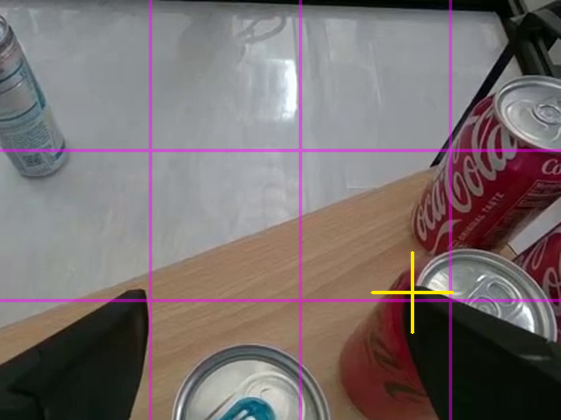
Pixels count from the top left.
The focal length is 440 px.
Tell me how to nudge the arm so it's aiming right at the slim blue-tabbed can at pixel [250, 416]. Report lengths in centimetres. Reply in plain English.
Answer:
Roughly 0.5 centimetres to the left and 4.8 centimetres down.
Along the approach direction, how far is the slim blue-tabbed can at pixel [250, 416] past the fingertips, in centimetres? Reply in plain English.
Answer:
The slim blue-tabbed can at pixel [250, 416] is 1.7 centimetres ahead.
